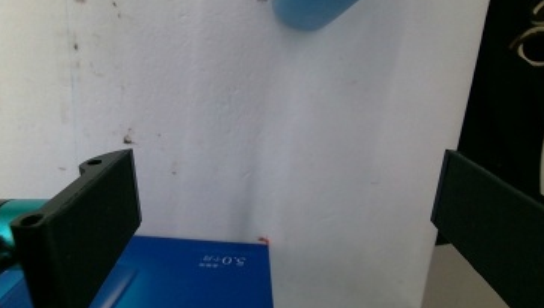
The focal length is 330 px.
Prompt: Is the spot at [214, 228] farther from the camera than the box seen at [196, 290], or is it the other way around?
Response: spot at [214, 228]

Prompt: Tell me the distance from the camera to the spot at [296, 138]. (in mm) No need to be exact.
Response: 251

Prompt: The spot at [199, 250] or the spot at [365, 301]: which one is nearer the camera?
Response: spot at [199, 250]

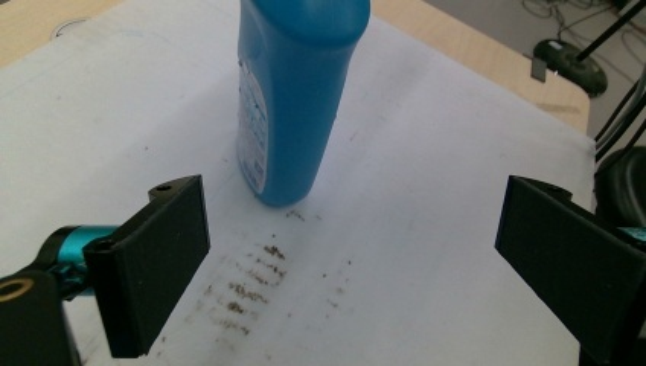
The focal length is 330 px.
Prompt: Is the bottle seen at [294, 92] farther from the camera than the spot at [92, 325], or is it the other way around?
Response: spot at [92, 325]

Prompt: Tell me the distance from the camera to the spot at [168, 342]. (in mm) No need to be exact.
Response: 199

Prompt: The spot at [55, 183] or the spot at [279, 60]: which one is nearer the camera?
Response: spot at [279, 60]

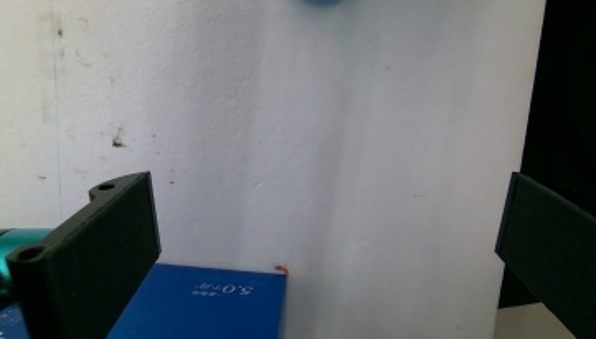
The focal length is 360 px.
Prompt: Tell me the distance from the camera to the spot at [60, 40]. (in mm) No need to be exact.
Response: 223

